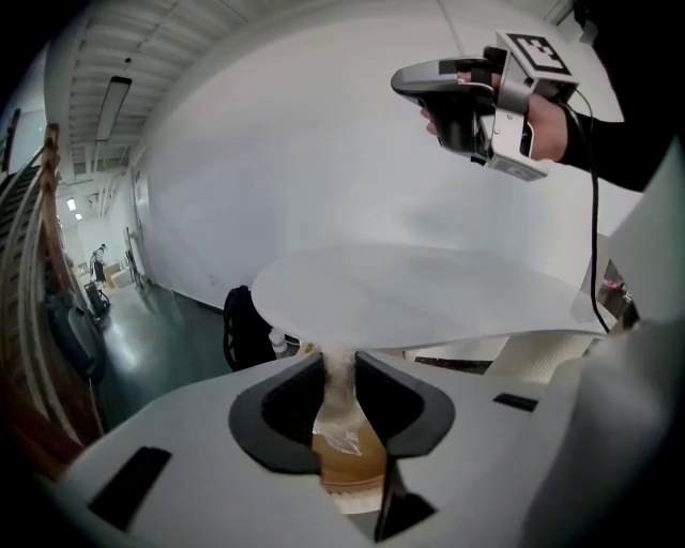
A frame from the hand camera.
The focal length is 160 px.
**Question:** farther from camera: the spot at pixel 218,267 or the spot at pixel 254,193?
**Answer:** The spot at pixel 218,267 lies farther out.

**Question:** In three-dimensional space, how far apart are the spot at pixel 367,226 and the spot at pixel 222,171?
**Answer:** The distance is about 99.2 centimetres.

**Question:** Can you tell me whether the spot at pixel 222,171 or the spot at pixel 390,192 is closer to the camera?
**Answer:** The spot at pixel 390,192 is the nearer one.

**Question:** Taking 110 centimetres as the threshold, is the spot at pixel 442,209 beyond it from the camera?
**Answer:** No

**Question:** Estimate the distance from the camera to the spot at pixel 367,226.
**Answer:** The spot at pixel 367,226 sits about 72.1 centimetres away.

